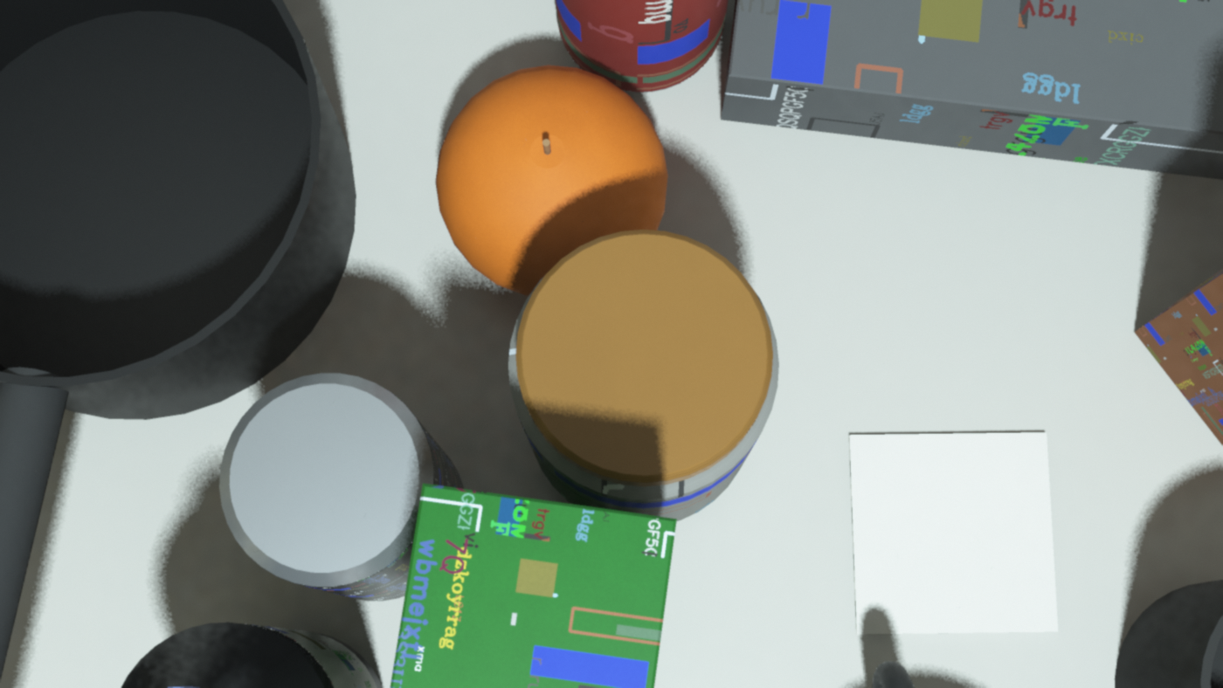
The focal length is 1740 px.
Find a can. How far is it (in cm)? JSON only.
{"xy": [331, 485], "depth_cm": 53.0}
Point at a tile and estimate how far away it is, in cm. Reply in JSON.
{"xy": [952, 533], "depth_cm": 64.4}
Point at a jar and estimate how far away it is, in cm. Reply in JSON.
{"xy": [643, 373], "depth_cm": 52.4}
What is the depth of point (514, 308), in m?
0.664
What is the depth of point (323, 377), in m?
0.538
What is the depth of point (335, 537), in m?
0.527
